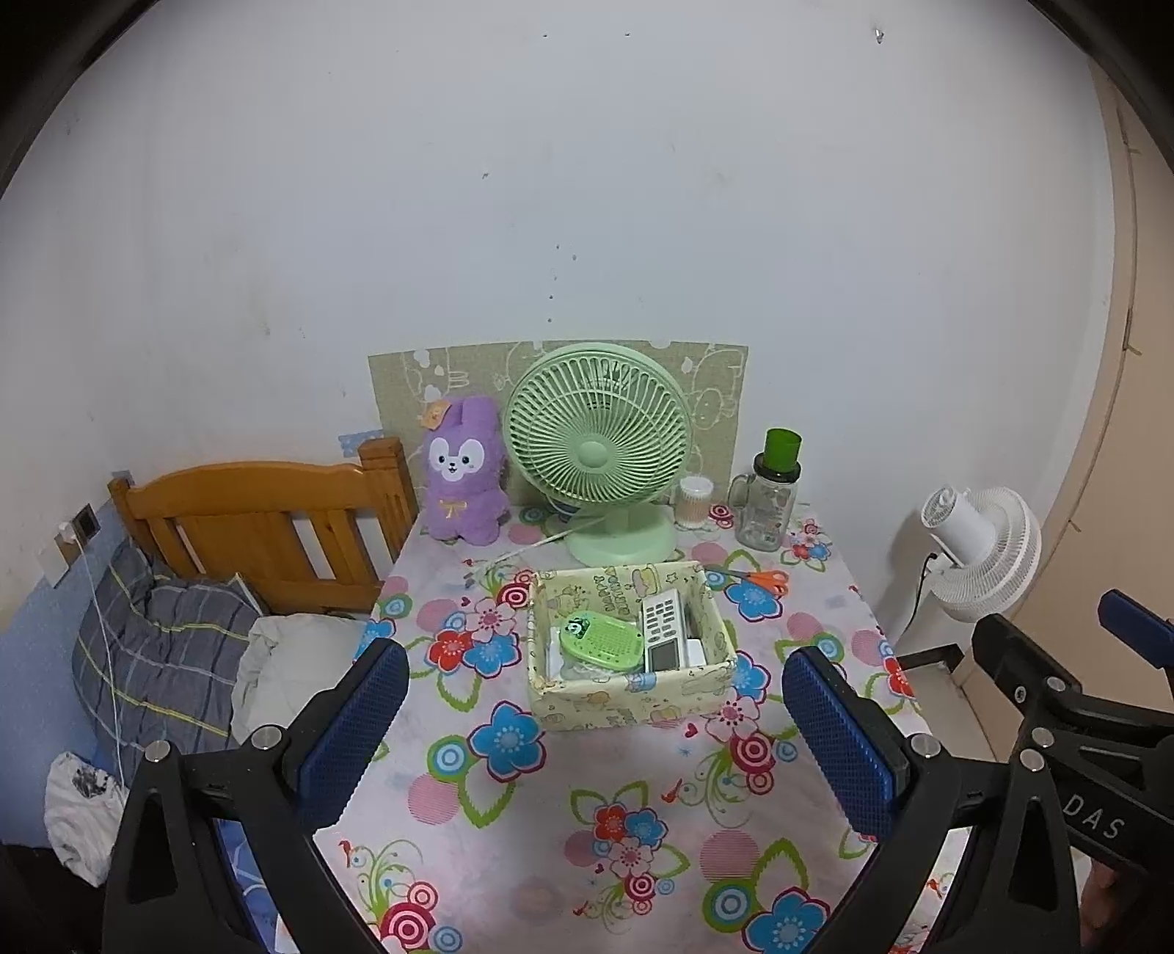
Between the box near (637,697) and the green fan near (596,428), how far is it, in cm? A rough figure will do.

28 cm

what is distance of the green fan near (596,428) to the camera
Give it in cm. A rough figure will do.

48 cm

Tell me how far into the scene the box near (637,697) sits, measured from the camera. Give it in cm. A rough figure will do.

41 cm

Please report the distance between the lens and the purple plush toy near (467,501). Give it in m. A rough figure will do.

0.67 m

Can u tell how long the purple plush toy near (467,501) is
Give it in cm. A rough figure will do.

23 cm

